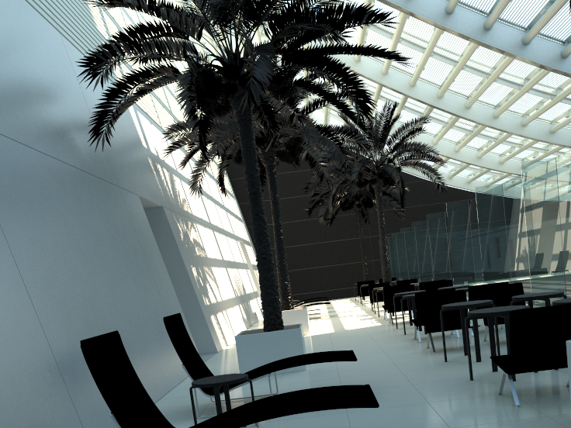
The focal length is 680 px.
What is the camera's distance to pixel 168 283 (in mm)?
12291

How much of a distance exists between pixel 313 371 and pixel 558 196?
4.37m

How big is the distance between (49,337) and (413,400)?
11.9 feet

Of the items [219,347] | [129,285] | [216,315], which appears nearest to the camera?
[129,285]

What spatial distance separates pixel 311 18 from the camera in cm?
1051

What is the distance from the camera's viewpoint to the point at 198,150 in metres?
17.2

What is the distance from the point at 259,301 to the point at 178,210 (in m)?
11.8

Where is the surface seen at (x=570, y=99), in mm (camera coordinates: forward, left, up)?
(19682, -7981, 3139)

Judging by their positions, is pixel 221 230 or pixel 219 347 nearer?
pixel 219 347

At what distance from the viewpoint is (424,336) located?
495 inches

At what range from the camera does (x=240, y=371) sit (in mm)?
9943

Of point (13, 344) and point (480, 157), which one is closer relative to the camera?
point (13, 344)

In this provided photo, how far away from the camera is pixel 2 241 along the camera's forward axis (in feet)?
20.6

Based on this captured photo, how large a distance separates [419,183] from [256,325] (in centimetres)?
1619

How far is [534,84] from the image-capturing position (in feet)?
61.9

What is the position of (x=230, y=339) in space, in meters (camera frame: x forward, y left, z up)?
(16.71, 1.38, -3.09)

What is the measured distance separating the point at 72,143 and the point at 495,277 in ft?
25.3

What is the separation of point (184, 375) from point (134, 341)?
2.08 metres

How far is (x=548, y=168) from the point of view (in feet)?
32.7

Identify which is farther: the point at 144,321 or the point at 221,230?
the point at 221,230

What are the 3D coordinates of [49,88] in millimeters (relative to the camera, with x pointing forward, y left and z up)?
(9851, 3171, 1633)

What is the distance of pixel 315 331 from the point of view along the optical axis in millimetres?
16718

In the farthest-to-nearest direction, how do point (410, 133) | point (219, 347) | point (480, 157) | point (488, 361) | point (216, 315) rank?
point (480, 157) → point (410, 133) → point (216, 315) → point (219, 347) → point (488, 361)
